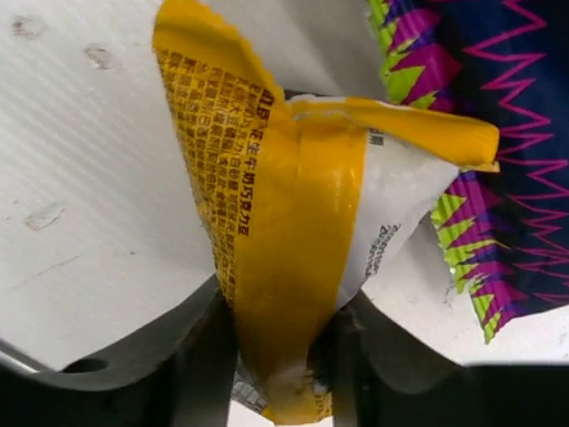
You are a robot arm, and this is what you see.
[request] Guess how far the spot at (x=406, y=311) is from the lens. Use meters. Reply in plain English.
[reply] In camera coordinates, the spot at (x=406, y=311) has a depth of 0.157 m.
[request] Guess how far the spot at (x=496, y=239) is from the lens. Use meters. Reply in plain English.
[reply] In camera coordinates, the spot at (x=496, y=239) has a depth of 0.115 m.
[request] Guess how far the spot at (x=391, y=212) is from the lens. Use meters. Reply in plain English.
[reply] In camera coordinates, the spot at (x=391, y=212) has a depth of 0.090 m.
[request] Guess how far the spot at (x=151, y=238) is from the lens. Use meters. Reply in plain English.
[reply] In camera coordinates, the spot at (x=151, y=238) has a depth of 0.144 m.
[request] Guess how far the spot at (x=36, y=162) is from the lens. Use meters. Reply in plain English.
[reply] In camera coordinates, the spot at (x=36, y=162) has a depth of 0.130 m.
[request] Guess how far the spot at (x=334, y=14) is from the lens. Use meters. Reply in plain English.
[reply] In camera coordinates, the spot at (x=334, y=14) has a depth of 0.105 m.
